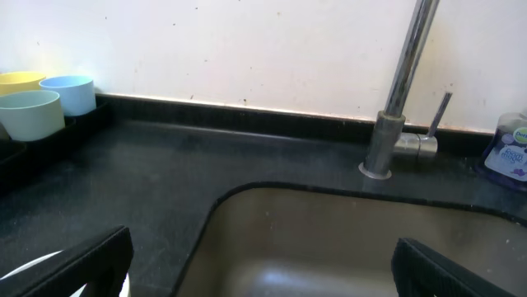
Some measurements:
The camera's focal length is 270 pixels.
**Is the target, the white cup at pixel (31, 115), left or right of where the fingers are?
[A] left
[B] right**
A

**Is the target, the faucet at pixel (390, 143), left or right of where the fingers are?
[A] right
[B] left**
A

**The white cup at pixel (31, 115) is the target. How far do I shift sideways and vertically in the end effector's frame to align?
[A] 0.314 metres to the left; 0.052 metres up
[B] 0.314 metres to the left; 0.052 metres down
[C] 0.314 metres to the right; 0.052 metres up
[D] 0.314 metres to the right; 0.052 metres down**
B

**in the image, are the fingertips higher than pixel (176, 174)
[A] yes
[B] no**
B

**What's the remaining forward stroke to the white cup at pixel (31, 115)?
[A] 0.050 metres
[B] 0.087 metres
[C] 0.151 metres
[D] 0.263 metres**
D

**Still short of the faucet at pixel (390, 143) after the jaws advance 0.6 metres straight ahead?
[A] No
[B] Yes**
A

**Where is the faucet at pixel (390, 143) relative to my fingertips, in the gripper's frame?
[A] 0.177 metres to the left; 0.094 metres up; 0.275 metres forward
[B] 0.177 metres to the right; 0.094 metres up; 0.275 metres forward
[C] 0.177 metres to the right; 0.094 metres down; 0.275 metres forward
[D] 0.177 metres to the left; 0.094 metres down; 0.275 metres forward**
C

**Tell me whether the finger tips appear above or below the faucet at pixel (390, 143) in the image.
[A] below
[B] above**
A

